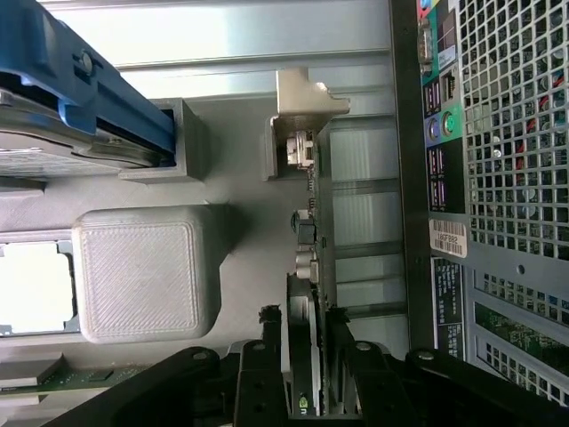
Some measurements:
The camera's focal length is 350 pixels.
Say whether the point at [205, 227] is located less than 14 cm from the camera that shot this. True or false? True
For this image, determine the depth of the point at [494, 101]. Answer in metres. About 0.143 m
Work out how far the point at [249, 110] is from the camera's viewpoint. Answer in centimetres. About 21.1 cm
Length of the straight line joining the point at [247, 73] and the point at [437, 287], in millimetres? About 173 mm
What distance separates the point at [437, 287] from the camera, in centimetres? About 20.9 cm
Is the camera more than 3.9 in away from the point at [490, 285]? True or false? True
